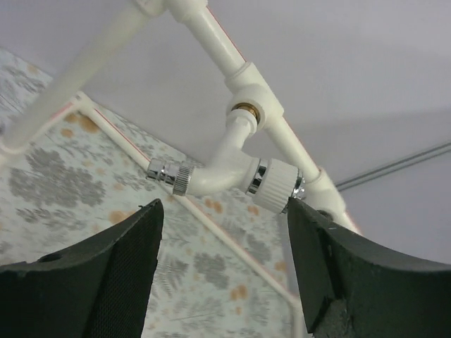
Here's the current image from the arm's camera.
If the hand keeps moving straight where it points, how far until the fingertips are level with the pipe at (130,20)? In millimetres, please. 181
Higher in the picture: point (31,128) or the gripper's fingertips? point (31,128)
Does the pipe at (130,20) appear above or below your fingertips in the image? above
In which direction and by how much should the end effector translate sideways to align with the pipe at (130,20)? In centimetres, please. left by 8.7
